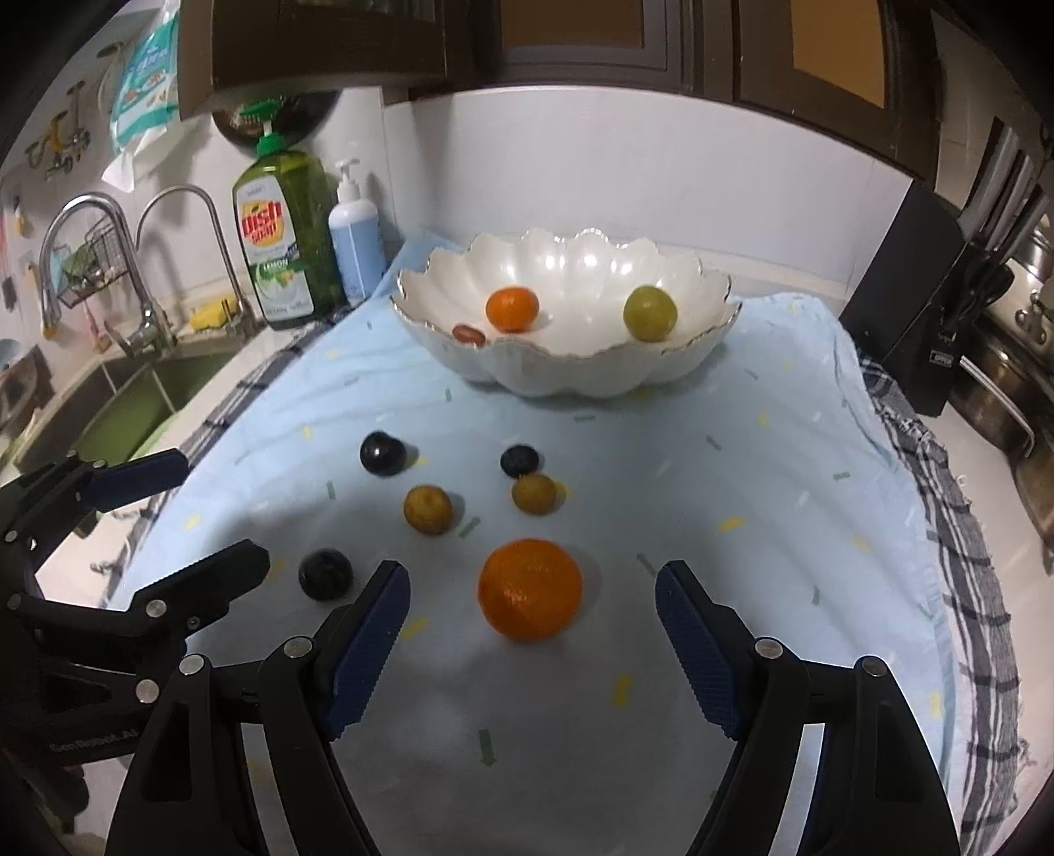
1. Moving the green fruit at [649, 313] and the orange at [528, 590] only sideways so that one eclipses the other as seen from the camera, which does the eclipsing, the orange at [528, 590] or the green fruit at [649, 313]?
A. the orange
B. the green fruit
A
2. Which of the green fruit at [649, 313] or the orange at [528, 590] sits with a smaller gap to the image's lower border?
A. the green fruit
B. the orange
B
3. If depth is the z coordinate along the optical axis, pointing away from the lens, is the depth of the green fruit at [649, 313] higher than that of the orange at [528, 590]?
A. no
B. yes
B
